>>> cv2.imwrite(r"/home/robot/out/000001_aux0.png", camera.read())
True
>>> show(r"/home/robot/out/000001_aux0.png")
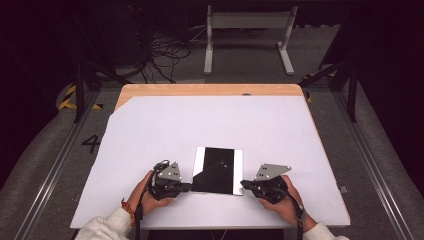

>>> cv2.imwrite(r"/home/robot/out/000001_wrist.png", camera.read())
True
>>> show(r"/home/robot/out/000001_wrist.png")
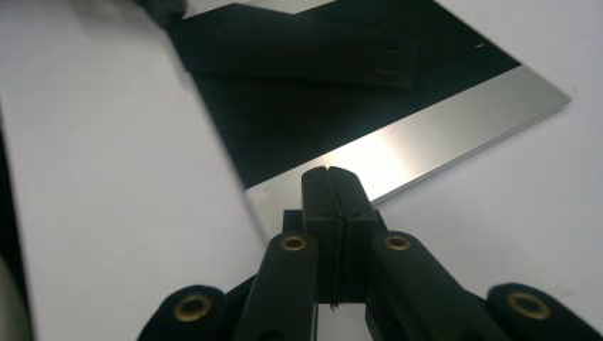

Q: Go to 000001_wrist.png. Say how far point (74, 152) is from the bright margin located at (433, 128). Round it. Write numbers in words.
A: Seventeen centimetres.
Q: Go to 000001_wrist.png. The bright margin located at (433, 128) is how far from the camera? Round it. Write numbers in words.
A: Fourteen centimetres.
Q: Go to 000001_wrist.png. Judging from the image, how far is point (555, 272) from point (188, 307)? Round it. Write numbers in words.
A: Thirteen centimetres.
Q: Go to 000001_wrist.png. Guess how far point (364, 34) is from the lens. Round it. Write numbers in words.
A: Seventeen centimetres.
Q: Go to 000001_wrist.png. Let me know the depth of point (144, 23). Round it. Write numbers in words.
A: Twenty centimetres.
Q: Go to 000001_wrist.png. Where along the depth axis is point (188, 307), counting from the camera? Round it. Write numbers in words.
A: Five centimetres.
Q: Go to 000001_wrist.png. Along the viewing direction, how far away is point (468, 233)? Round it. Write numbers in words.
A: Twelve centimetres.
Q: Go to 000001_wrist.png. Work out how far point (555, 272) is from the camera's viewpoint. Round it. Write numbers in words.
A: Eleven centimetres.
